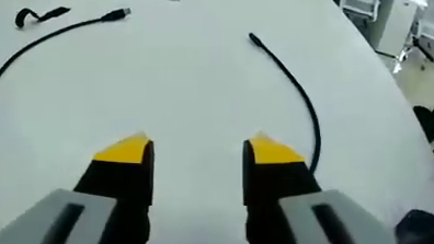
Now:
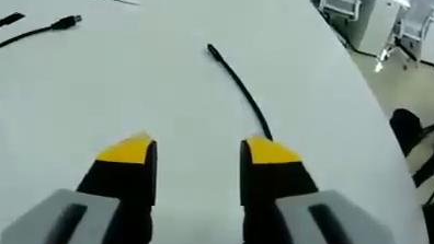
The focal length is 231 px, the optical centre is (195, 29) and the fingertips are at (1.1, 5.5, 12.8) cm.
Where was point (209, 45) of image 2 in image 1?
[251, 34]
